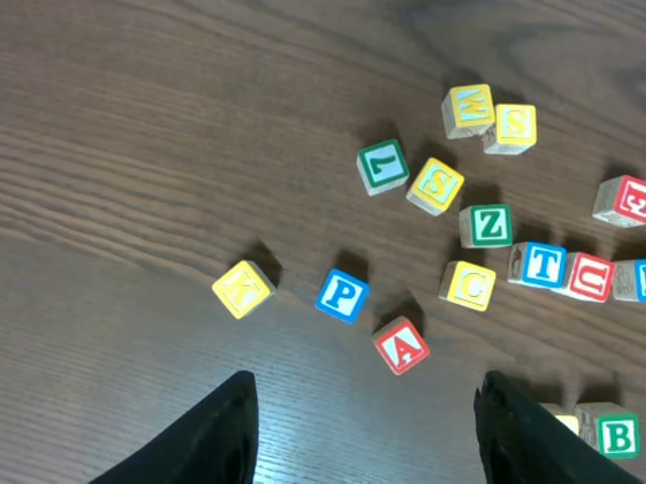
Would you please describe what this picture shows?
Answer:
Small colourful letter blocks are scattered over a dark wood-grain surface, with two black gripper fingers visible at the bottom edge.
So how far is the yellow cube at x=242, y=288 from the point at x=637, y=218? [inches] No need to be exact.
Answer:
11 in
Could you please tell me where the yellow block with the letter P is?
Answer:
The block with the letter P is actually blue, and it is near the middle of the photo, between a yellow block and the red block with the letter A.
distance from camera to the point at x=438, y=448? [inches] No need to be exact.
Answer:
13 in
How far away does the point at x=288, y=268 sit from the point where this was shot? [inches] No need to be exact.
Answer:
13 in
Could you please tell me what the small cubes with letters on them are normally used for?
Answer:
They are normally used as toys for play and for learning letters and spelling.
